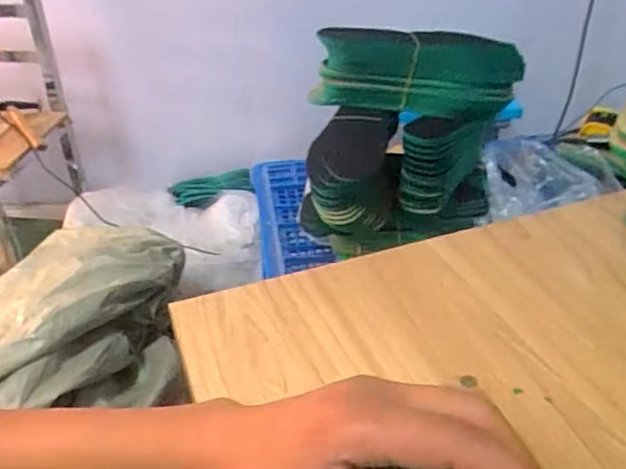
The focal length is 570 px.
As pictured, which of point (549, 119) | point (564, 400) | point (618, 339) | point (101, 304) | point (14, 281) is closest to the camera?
point (564, 400)

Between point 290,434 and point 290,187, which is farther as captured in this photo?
point 290,187

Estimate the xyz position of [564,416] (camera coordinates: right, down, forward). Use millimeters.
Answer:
(148, 107, 337)

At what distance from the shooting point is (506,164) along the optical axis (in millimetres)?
787

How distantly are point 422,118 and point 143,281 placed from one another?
60.3cm

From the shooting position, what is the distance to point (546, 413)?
336 mm

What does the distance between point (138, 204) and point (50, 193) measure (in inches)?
13.98

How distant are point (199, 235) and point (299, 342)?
3.939ft

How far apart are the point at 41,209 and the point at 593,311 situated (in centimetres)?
173.4

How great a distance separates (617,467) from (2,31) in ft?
5.20

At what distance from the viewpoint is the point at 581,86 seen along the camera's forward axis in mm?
1467

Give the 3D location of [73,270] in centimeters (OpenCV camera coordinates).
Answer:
(-43.8, 6.5, 104.6)

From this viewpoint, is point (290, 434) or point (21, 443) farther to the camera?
point (21, 443)

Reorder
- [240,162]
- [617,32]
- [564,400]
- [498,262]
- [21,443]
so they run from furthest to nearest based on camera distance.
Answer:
[240,162] > [617,32] > [498,262] > [564,400] > [21,443]

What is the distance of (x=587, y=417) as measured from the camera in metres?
0.34

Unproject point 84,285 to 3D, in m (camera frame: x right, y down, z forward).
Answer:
(-0.405, 0.090, 1.015)

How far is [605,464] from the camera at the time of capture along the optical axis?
12.17 inches

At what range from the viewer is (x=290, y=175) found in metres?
1.03

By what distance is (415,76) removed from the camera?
74.9 cm

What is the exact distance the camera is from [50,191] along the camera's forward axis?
1.75 metres

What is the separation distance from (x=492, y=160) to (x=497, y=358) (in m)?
0.48

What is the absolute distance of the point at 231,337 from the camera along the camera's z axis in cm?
39.1

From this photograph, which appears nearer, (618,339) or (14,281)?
(618,339)
